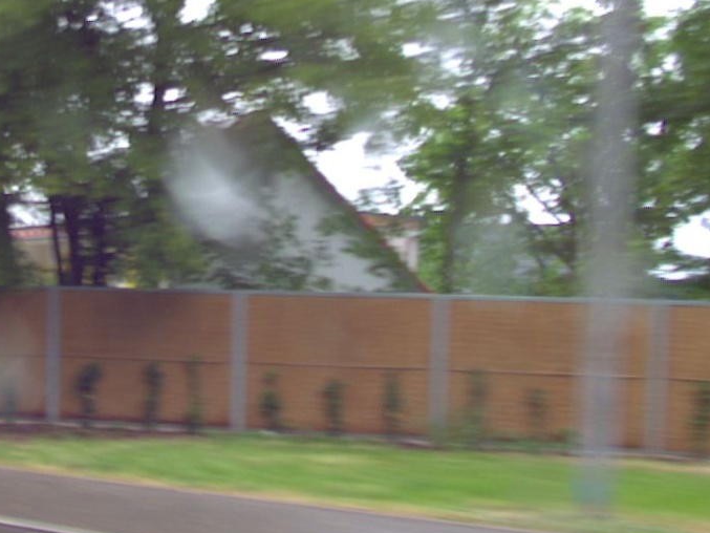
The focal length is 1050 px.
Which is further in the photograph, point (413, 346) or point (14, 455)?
point (413, 346)

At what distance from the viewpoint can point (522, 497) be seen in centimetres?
812

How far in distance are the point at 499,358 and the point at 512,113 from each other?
7572mm

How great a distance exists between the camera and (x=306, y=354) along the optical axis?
13561 mm

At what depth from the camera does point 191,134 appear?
44.1 feet

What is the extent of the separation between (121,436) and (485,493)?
236 inches

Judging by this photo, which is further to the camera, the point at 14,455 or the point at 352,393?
the point at 352,393

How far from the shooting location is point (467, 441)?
43.3 feet

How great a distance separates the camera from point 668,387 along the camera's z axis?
13599 mm

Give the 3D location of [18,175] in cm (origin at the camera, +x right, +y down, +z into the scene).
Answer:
(-382, -103, 1157)

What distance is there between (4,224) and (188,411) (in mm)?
3815

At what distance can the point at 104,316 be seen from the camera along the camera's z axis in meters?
13.5

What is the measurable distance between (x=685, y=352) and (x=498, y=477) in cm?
538

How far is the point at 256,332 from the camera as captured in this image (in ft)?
44.5

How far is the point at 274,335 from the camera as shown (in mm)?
13558

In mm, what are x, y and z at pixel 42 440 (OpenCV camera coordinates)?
(-3379, 1846, 11010)

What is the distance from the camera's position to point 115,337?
13531mm

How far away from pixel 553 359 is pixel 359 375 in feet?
7.56

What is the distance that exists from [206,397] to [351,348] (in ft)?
6.44

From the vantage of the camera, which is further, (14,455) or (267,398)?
(267,398)

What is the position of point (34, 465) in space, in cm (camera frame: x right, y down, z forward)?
(-295, 180, 934)
